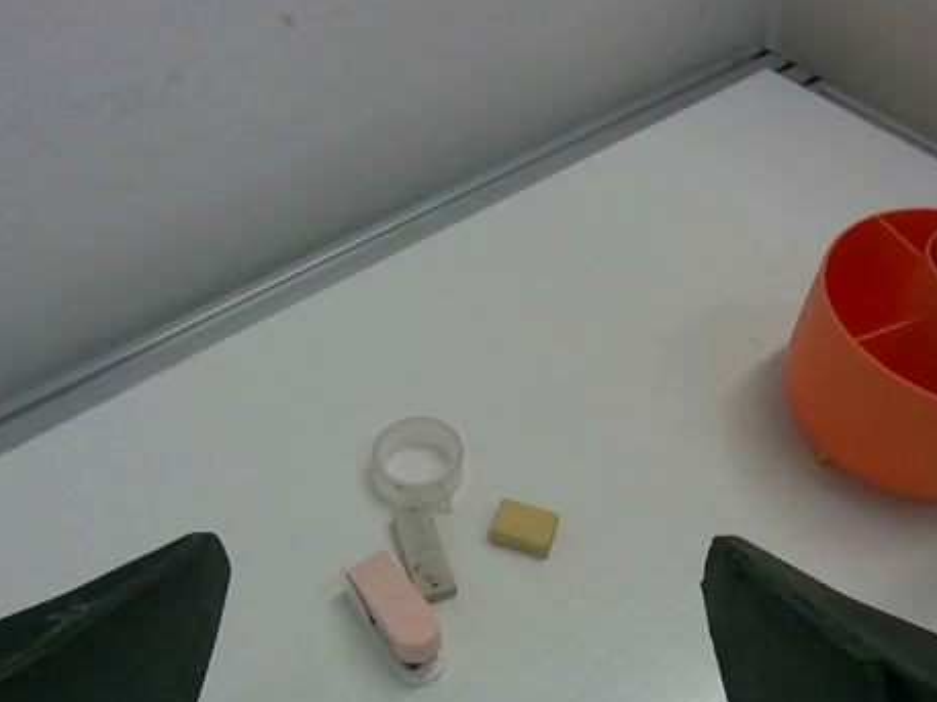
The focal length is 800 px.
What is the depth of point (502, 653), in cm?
38.8
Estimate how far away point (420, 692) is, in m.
0.38
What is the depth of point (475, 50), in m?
0.58
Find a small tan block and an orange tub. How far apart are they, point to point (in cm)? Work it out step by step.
Small tan block: at (520, 524), depth ≈ 41.8 cm
Orange tub: at (929, 441), depth ≈ 38.4 cm
Gap in the image plane ≈ 20.2 cm
Depth gap = 41.8 - 38.4 = 3.4 cm
Total distance = √(gap in the image plane² + depth gap²) = √(20.2² + 3.4²) = 20.5 cm
